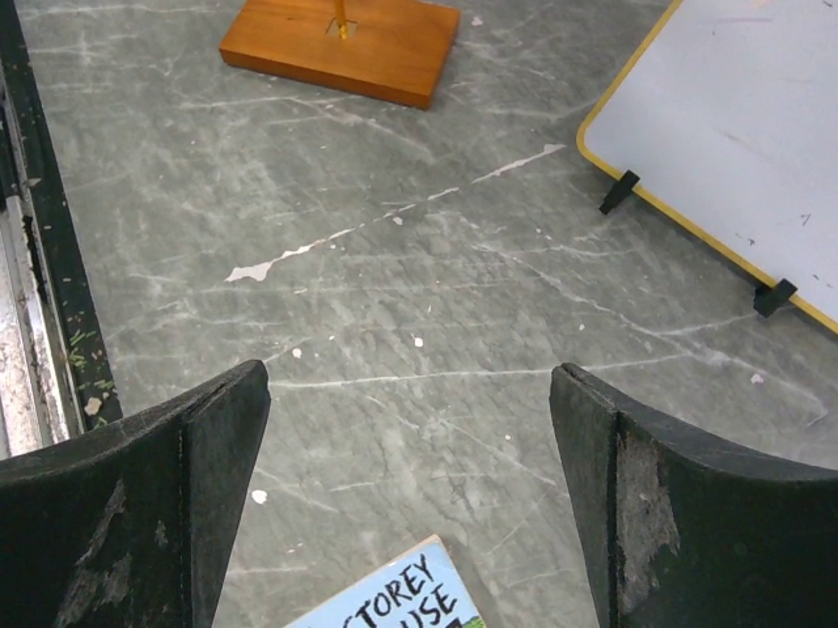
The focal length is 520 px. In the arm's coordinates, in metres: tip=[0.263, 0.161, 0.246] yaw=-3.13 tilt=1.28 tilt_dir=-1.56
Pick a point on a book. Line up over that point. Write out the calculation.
Book: pixel (417, 592)
Going straight down, the gripper lands at: (417, 461)
Gap right in the picture ≈ 0.001 m
Gap up in the picture ≈ -0.081 m
Picture right, in the arm's axes = (cos(yaw), sin(yaw)) = (cos(-3.13), sin(-3.13)) = (-1.000, -0.012)
Picture up, in the arm's axes = (-sin(yaw), cos(yaw)) = (0.012, -1.000)
Move = gap right × picture right + gap up × picture up = 0.001 × (-1.000, -0.012) + (-0.081) × (0.012, -1.000) = (-0.002, 0.081) m
New position = tip + move = (0.263, 0.161) + (-0.002, 0.081) = (0.261, 0.242) m
Distance to move = √((-0.002)² + 0.081²) = 0.081 m
Lined up already (within 0.02 m)? 0.081 ≥ 0.02, so no
